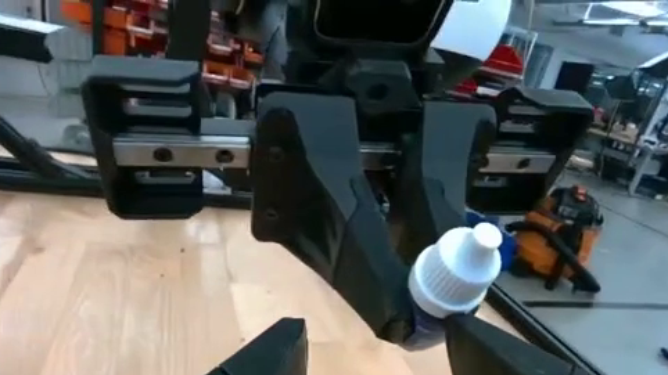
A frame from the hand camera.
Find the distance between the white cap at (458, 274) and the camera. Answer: roughly 9.3 cm
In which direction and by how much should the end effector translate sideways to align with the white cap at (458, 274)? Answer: right: 1.5 cm
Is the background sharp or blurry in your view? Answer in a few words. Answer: Somewhat blurry
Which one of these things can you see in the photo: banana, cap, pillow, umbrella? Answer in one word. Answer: Cap
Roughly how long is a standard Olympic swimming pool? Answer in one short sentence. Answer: An Olympic swimming pool is 50 metres long.
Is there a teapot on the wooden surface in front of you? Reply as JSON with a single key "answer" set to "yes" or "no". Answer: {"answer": "no"}
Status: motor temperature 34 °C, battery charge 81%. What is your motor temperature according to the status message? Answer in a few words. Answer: 34 °C
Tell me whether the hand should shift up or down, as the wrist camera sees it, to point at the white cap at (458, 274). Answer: up
